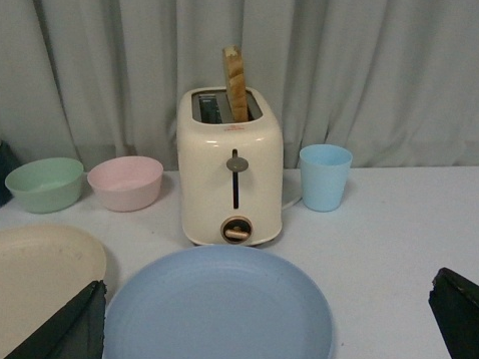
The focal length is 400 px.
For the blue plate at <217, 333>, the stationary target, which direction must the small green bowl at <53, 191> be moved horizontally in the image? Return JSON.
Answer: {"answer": "right"}
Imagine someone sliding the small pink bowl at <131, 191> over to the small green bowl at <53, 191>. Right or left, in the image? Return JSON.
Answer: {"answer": "left"}
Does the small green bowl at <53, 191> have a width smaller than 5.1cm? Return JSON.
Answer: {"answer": false}
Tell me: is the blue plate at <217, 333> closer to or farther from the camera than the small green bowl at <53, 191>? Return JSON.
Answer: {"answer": "closer"}
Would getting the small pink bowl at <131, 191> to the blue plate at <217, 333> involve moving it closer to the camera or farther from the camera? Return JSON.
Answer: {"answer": "closer"}
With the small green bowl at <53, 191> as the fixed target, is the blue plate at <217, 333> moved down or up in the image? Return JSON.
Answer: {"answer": "up"}
